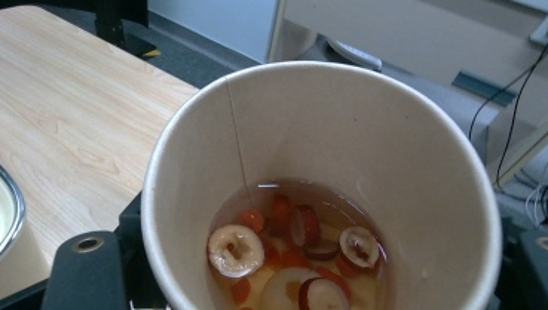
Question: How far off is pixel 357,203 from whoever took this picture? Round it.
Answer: 0.13 m or so.

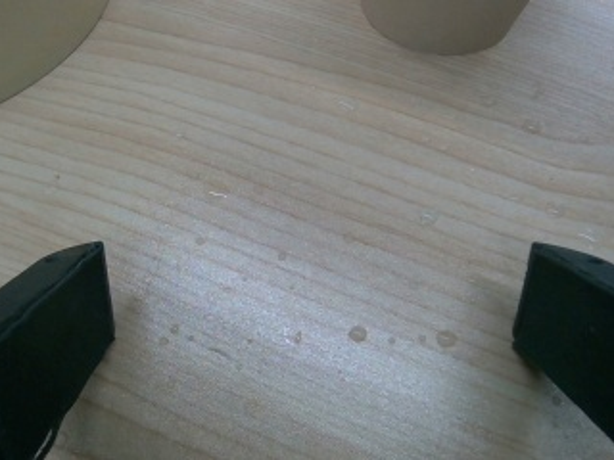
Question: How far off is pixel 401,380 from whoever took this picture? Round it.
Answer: 0.10 m or so.

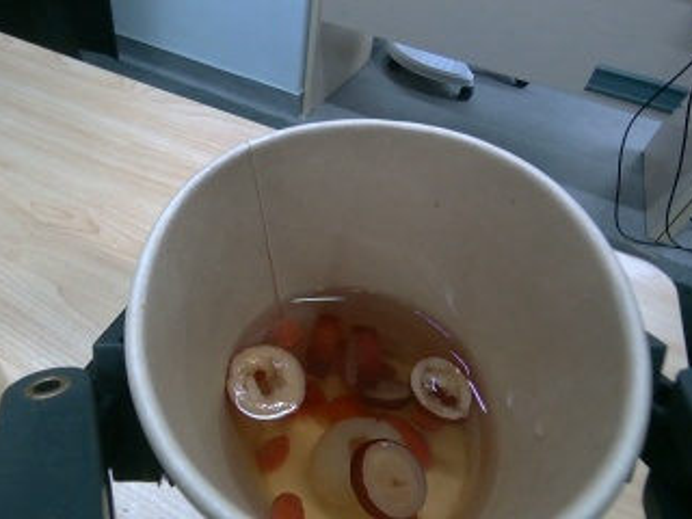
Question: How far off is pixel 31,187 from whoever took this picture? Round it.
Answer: 0.33 m or so.

